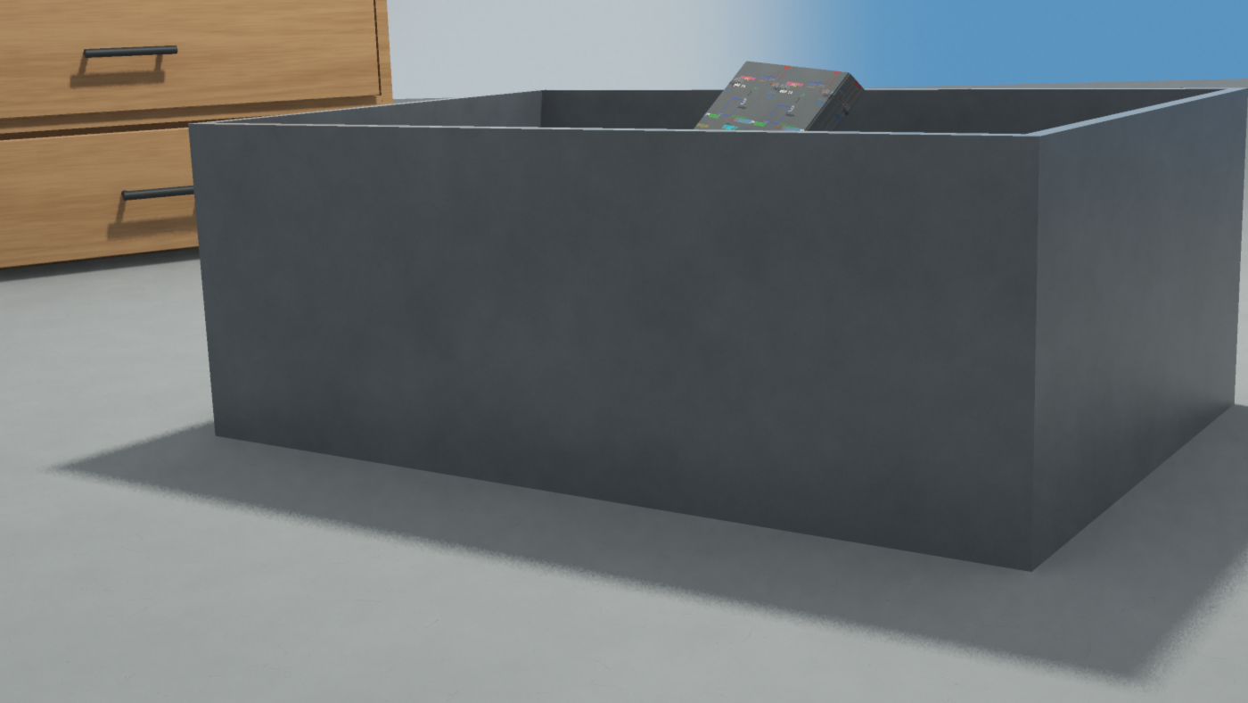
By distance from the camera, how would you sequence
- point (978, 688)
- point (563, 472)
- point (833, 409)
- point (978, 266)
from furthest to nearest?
1. point (563, 472)
2. point (833, 409)
3. point (978, 266)
4. point (978, 688)

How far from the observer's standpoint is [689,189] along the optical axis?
2.966ft

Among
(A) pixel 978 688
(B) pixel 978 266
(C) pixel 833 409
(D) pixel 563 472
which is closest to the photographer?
(A) pixel 978 688

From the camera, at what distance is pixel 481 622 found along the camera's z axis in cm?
79.0

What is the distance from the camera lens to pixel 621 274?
0.940 metres

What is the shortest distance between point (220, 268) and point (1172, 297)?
62.6cm

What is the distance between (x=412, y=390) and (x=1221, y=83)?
179.90 inches

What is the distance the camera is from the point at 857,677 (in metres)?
0.710

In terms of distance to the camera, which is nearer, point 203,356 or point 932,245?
point 932,245

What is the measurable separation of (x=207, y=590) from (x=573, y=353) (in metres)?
0.254

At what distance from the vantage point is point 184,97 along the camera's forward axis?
2.089 m

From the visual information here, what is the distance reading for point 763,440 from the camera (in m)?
0.908

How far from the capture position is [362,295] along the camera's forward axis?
3.471ft

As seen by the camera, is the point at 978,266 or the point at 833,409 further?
the point at 833,409

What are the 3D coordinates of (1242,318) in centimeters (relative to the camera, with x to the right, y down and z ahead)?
(54.9, -3.0, 145.5)

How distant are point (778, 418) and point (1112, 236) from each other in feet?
0.681

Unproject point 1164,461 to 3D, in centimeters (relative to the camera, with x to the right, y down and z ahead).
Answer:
(33.6, 6.8, 102.0)

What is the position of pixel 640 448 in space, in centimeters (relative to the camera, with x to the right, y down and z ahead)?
(1.0, 5.6, 95.6)

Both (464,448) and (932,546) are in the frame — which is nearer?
(932,546)

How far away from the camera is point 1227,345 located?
1.126 meters

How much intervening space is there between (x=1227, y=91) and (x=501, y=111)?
23.10 inches

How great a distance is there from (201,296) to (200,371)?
39.9 centimetres

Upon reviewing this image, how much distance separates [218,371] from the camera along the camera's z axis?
1.149 meters
